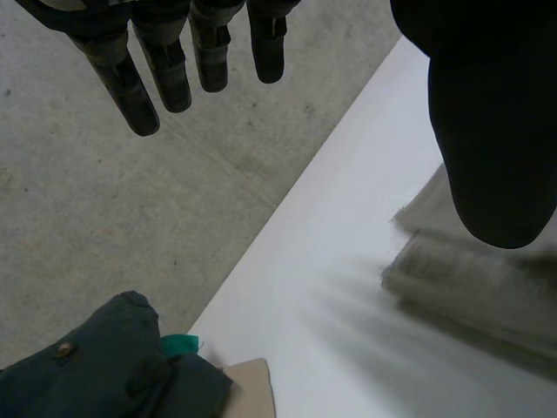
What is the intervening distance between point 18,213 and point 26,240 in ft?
0.153

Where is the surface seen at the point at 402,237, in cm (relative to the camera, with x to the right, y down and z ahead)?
(11.3, 2.3, 31.4)

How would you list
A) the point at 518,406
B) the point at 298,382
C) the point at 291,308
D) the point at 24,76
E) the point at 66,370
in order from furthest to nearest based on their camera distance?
the point at 24,76, the point at 291,308, the point at 298,382, the point at 66,370, the point at 518,406

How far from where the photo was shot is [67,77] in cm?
58.2

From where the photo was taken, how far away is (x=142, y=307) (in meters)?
0.340

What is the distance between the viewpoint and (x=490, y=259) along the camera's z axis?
219 mm

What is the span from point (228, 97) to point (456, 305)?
0.582 m

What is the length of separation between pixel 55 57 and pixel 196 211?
1.158 feet

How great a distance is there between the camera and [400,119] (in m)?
0.489

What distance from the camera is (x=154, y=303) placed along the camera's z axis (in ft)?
2.110

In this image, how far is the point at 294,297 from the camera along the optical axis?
0.403 m

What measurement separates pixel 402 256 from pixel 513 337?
11.6 cm

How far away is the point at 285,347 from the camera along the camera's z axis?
0.352 metres

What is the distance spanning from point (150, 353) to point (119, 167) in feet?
1.457

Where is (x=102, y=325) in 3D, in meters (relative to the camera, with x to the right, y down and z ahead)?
(-0.152, 0.097, 0.291)

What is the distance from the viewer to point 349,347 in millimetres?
279

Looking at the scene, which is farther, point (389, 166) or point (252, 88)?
point (252, 88)

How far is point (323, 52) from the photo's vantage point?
74.4cm

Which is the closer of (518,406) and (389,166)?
(518,406)

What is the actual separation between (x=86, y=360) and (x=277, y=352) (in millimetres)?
183

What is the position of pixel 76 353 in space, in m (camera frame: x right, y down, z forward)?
(-0.150, 0.105, 0.251)

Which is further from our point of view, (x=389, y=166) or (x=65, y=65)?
(x=65, y=65)

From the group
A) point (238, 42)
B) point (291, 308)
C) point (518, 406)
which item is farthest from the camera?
point (238, 42)
